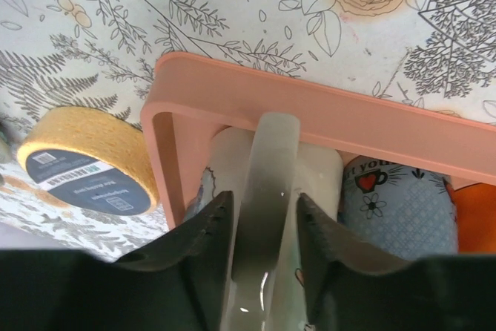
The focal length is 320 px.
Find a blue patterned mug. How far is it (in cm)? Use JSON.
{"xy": [399, 215], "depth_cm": 17.2}
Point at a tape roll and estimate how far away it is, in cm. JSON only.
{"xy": [82, 152], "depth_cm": 21.4}
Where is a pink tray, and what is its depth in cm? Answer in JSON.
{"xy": [210, 95], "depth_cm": 16.9}
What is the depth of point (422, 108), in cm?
19.0
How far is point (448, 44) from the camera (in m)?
0.156
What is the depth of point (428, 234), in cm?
16.7
